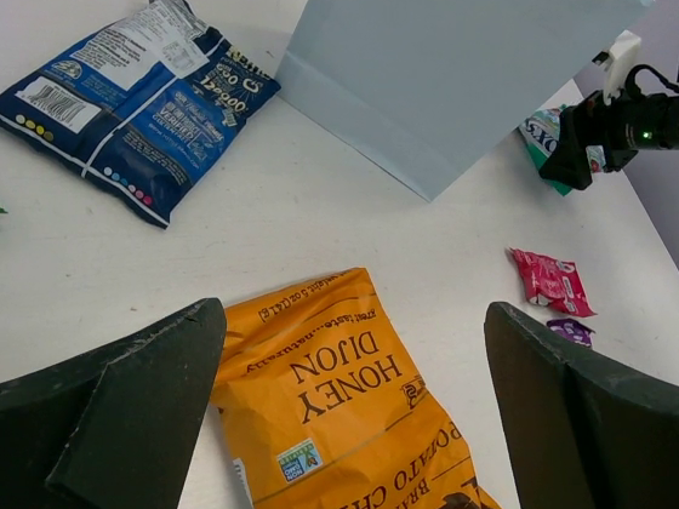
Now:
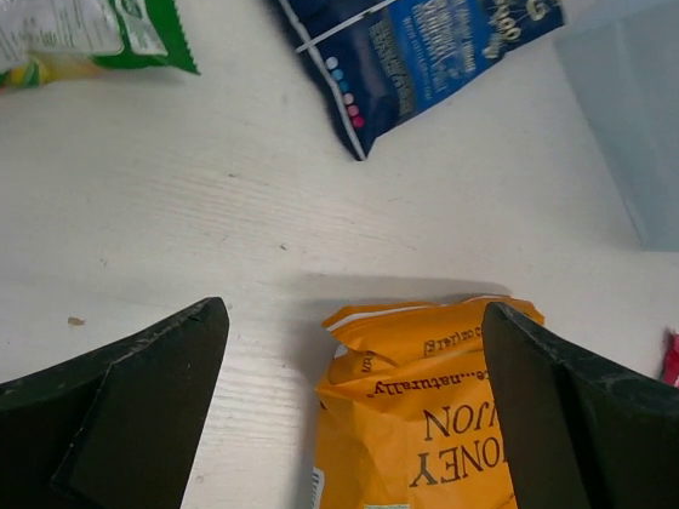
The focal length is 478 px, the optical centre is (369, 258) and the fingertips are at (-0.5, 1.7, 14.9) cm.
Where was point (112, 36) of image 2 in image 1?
out of view
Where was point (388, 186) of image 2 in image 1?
[201, 237]
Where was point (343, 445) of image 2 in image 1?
[238, 421]
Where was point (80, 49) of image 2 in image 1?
out of view
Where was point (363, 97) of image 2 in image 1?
[141, 182]
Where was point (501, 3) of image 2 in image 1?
[221, 91]
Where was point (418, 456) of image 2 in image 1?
[298, 397]
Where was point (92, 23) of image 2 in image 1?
out of view
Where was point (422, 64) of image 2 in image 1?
[178, 147]
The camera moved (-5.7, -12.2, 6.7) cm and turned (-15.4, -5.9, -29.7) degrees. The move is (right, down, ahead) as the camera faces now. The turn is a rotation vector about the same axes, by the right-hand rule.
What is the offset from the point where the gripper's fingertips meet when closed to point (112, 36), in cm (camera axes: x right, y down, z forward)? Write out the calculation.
Same point in image 1: out of view, so can't triangulate
Depth ≈ 19.2 cm
Right of the camera ≈ -10.5 cm
Down from the camera ≈ -9.0 cm
From the fingertips = (right, down, depth) - fingertips = (-10.5, -9.0, 19.2) - (-0.5, 1.7, 14.9) = (-10.0, -10.7, 4.3) cm
Is that point where the fingertips would close? no
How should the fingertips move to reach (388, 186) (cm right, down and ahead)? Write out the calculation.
Same point in image 1: (201, 237)
Lens distortion: small
Corrected for the turn = (201, 237) rotated by (15.4, 5.9, 29.7) degrees = (310, 38)
Disparity in y = 38 - 186 = -148 px
Pixels from centre = 38 - 258 = -220 px
Depth = (focal length × move down - pixels from centre × move ahead) / disparity = (478 × (-12.2) - (-220) × 6.7) / (-148) = (-5831.6 - (-1474)) / (-148) = -4357.6 / (-148) = 29.4 cm
Right of the camera = (x - centre x) × depth / focal length = (388 - 369) × 29.4 / 478 = 1.2 cm
Down from the camera = (y - centre y) × depth / focal length = (186 - 258) × 29.4 / 478 = -4.4 cm
From the fingertips = (right, down, depth) - fingertips = (1.2, -4.4, 29.4) - (-0.5, 1.7, 14.9) = (1.7, -6.1, 14.5) cm
Is that point where the fingertips would close? no
